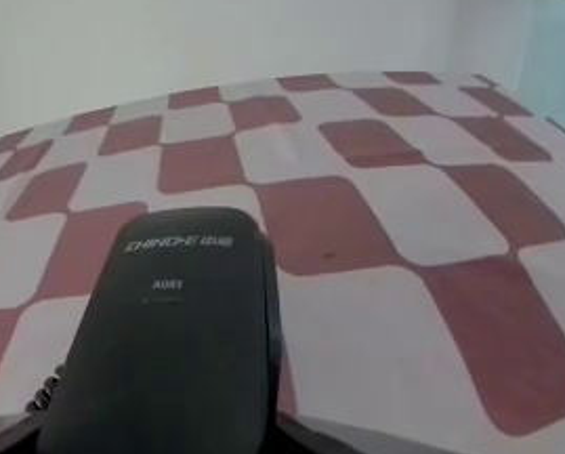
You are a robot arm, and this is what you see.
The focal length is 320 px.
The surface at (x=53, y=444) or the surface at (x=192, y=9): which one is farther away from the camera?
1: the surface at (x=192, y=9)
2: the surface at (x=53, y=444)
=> 1: the surface at (x=192, y=9)
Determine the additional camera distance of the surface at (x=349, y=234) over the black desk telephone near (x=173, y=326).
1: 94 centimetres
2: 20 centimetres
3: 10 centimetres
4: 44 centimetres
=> 3: 10 centimetres
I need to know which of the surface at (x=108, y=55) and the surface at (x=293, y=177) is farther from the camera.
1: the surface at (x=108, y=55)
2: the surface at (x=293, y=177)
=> 1: the surface at (x=108, y=55)
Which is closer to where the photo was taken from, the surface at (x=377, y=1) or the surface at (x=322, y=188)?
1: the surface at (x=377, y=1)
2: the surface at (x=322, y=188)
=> 2: the surface at (x=322, y=188)
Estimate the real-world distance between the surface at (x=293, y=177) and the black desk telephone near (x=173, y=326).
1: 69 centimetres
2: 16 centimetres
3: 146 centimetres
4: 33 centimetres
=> 2: 16 centimetres
